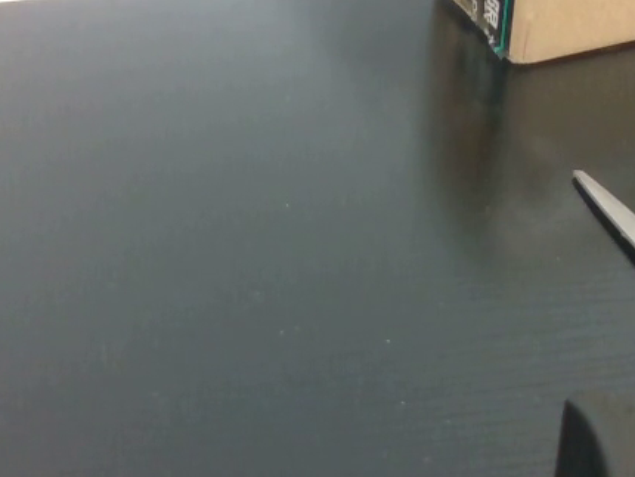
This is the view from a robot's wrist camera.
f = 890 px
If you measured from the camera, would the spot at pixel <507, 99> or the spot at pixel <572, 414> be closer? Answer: The spot at pixel <572, 414>.
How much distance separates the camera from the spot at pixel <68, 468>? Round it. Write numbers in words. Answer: Twenty-eight centimetres.
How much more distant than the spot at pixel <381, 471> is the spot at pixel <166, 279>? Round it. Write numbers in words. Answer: Eight centimetres.
